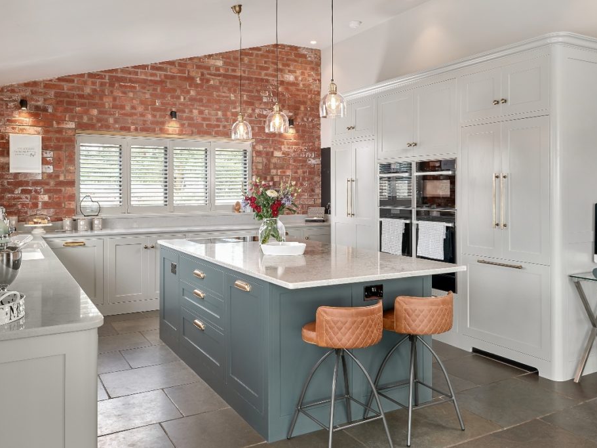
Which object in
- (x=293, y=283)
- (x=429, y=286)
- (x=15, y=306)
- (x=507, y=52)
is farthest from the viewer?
(x=507, y=52)

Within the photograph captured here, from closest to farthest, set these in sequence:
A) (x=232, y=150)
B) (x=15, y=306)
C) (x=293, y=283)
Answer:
(x=15, y=306) < (x=293, y=283) < (x=232, y=150)

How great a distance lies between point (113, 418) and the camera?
3281 mm

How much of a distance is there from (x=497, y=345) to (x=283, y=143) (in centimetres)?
436

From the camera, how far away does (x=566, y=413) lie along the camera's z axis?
3355mm

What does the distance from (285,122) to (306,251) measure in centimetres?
105

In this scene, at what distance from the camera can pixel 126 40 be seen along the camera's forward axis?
494cm

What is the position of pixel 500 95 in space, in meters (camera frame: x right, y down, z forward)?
(1.63, -1.04, 4.27)

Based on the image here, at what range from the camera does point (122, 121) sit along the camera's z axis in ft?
21.2

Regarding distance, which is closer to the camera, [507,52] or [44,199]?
[507,52]

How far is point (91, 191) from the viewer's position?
20.8ft

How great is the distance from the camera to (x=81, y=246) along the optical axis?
5763 mm

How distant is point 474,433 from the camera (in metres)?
3.08

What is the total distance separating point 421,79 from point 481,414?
3.09 m

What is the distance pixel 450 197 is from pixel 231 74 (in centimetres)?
375

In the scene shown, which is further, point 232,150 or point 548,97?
point 232,150

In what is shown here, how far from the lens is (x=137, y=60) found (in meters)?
6.11

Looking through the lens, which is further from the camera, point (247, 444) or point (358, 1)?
point (358, 1)

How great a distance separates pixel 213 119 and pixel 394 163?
9.15 feet

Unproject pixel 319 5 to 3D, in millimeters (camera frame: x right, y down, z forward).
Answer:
(222, -2315, 5582)

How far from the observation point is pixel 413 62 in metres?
6.04

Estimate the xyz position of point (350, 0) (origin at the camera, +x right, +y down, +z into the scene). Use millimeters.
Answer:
(548, -2366, 5575)

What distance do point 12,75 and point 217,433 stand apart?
14.2 feet
